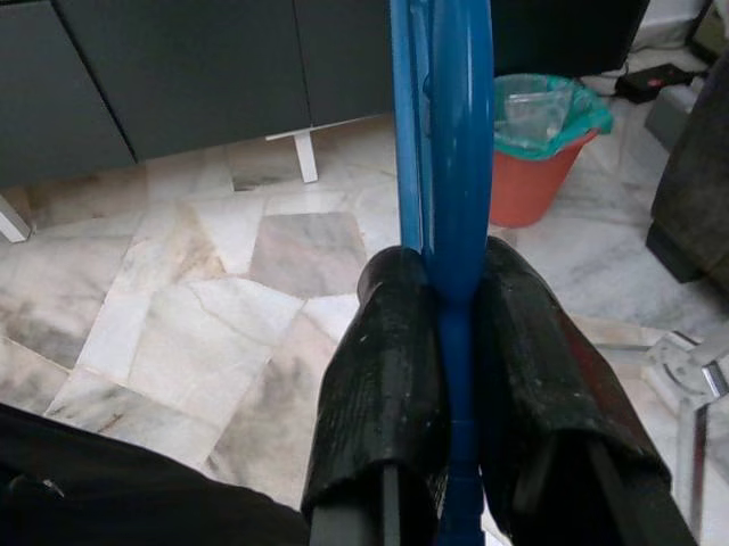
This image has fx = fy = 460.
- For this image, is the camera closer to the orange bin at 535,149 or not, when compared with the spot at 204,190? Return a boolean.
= true
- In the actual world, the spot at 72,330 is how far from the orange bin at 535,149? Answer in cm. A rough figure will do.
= 102
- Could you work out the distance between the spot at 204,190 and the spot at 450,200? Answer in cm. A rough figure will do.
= 127
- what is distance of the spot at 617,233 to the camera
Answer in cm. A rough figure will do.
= 108
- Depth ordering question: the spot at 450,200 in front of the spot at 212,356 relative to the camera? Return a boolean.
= true
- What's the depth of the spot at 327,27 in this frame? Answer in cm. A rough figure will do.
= 87
